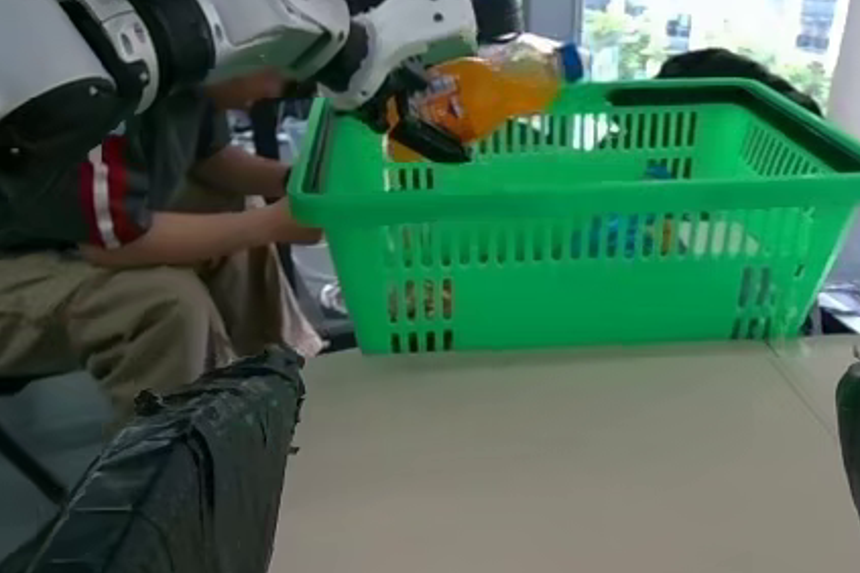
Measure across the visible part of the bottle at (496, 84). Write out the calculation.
Real size ≈ 4.8 cm
Endpoints: (486, 51), (508, 118)
Apparent size = √((508 − 486)² + (118 − 51)²) = 71 px
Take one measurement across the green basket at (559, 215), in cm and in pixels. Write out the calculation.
Real size ≈ 36.2 cm
Endpoints: (320, 226), (858, 203)
Apparent size = √((858 − 320)² + (226 − 203)²) = 538 px
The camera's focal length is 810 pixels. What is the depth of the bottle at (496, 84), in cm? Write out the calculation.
Distance from the camera = focal length × real size / apparent size = 810 × 4.8 / 71 = 54.8 cm
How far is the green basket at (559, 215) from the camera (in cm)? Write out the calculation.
Distance from the camera = focal length × real size / apparent size = 810 × 36.2 / 538 = 54.5 cm
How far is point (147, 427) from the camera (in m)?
0.075
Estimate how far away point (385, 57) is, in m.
0.498
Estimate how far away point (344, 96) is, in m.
0.515
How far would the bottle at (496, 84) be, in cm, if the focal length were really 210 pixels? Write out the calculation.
Distance from the camera = focal length × real size / apparent size = 210 × 4.8 / 71 = 14.2 cm
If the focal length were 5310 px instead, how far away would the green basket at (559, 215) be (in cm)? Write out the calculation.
Distance from the camera = focal length × real size / apparent size = 5310 × 36.2 / 538 = 357.3 cm
